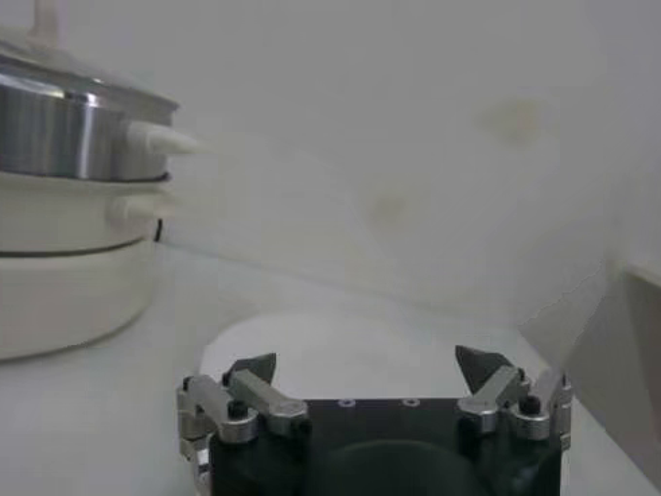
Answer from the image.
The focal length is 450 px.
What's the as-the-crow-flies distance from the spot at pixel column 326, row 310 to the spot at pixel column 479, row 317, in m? Around 0.283 meters
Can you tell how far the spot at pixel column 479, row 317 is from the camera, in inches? Around 28.9 inches
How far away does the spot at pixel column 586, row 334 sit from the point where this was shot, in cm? Around 72.9 centimeters
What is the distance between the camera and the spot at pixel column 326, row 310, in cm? Around 62.1 centimeters
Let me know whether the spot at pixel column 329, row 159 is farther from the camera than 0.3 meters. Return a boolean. True
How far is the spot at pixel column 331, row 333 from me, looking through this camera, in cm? Around 51.0 centimeters
